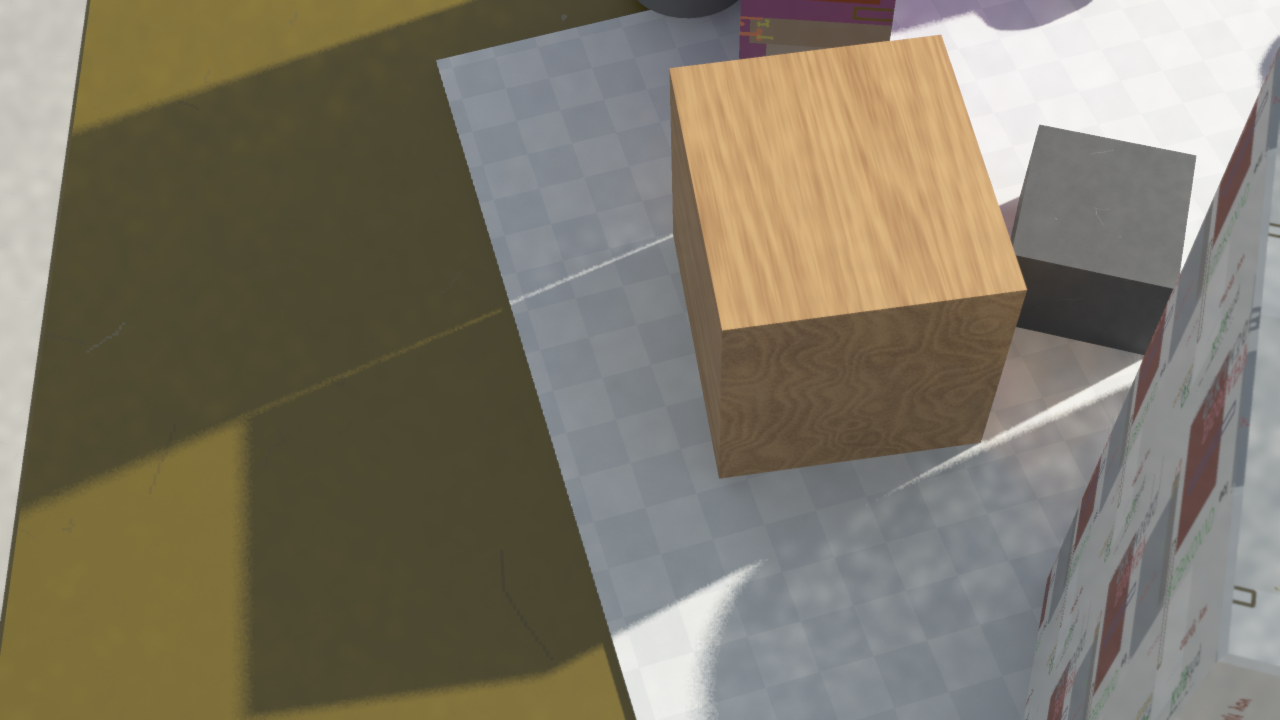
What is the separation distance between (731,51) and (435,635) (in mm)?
190

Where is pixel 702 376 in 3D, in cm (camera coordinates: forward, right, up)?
(38.2, 1.5, -0.4)

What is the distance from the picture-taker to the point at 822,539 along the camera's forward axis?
1.196 feet

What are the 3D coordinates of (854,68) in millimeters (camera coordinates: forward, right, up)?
(359, 49, 66)

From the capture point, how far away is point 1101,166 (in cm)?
38.5

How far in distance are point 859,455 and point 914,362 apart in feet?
0.130

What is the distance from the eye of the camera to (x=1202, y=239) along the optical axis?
24.2cm

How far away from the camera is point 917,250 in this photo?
330 millimetres

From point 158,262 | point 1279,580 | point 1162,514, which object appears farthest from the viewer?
point 158,262

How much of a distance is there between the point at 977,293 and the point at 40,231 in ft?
4.809

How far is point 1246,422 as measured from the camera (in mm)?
182

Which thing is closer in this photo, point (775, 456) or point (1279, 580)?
point (1279, 580)

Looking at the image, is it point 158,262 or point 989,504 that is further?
point 158,262

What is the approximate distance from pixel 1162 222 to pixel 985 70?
86mm

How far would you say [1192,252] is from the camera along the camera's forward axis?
0.250 metres

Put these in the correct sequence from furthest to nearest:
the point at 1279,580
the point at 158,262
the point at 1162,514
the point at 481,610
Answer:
1. the point at 158,262
2. the point at 481,610
3. the point at 1162,514
4. the point at 1279,580

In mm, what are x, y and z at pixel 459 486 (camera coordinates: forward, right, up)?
(377, -43, -30)

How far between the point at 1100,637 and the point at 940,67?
15.2 cm

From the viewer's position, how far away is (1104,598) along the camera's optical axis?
0.260 metres

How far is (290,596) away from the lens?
36.2 cm

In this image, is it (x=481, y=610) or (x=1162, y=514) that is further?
(x=481, y=610)

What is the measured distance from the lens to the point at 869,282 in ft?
1.070

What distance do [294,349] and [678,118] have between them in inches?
4.65
